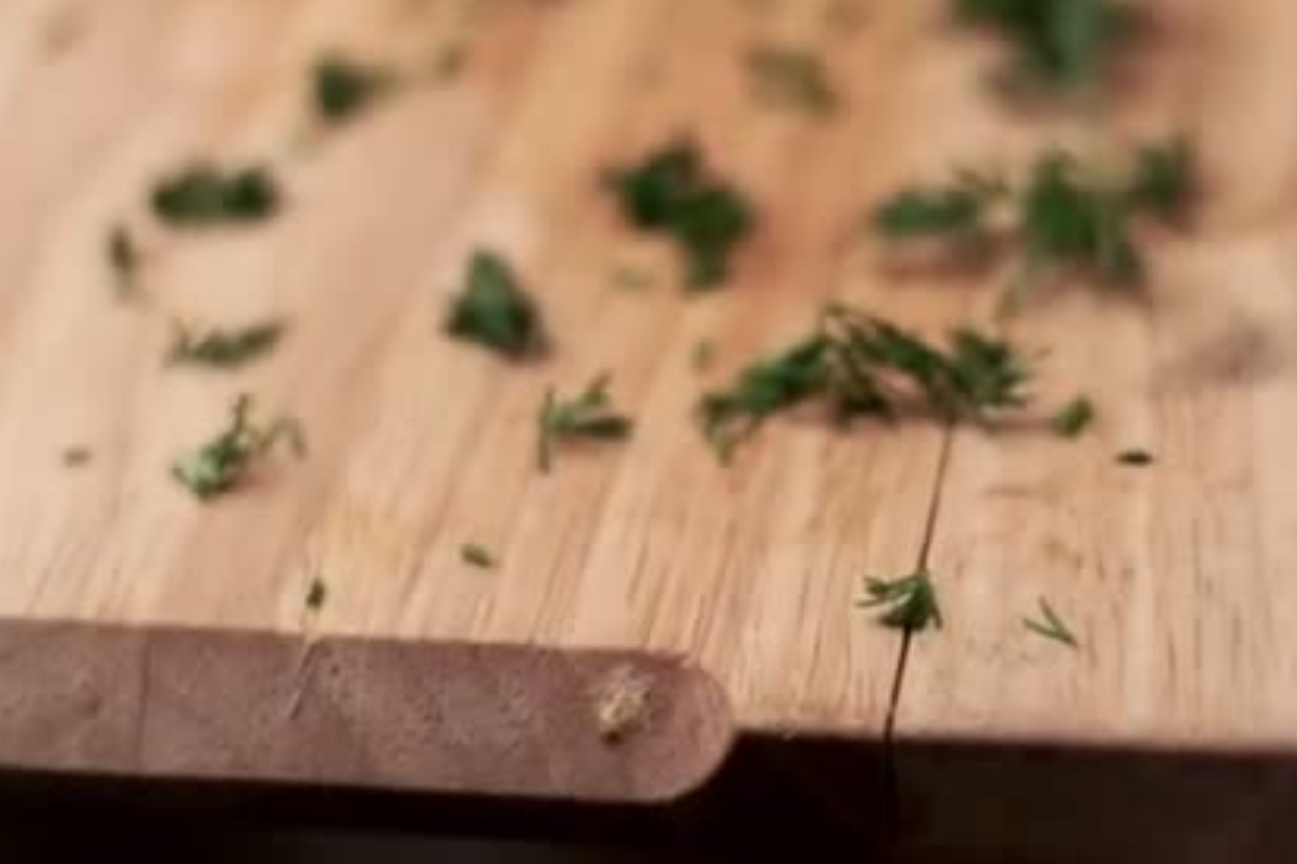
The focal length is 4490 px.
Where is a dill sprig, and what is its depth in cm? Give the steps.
Pixel: (871, 378)
Endpoints: (701, 400), (1028, 362)
Size in pixels = sqrt((1028 - 701)**2 + (400 - 362)**2) = 329 px
True size ~ 3.0 cm
Depth = focal length * true size / size in pixels = 4490 * 3.0 / 329 = 40.9 cm
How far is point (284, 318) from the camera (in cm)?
42.6
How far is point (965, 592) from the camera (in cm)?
38.6
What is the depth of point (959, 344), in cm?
41.3
